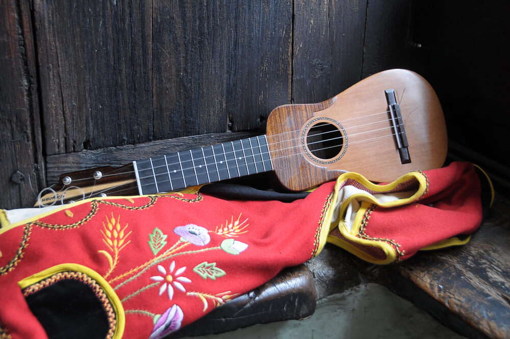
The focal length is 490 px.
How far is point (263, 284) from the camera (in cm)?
54.0
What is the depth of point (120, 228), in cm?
52.7
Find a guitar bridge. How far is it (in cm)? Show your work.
Location: (398, 126)
Edges: (389, 89), (406, 163)
Size in pixels = sqrt((406 - 389)**2 + (163 - 89)**2) = 76 px
Actual size ~ 10.6 cm
Depth = focal length * actual size / size in pixels = 490 * 10.6 / 76 = 68.3 cm
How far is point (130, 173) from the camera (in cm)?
60.4
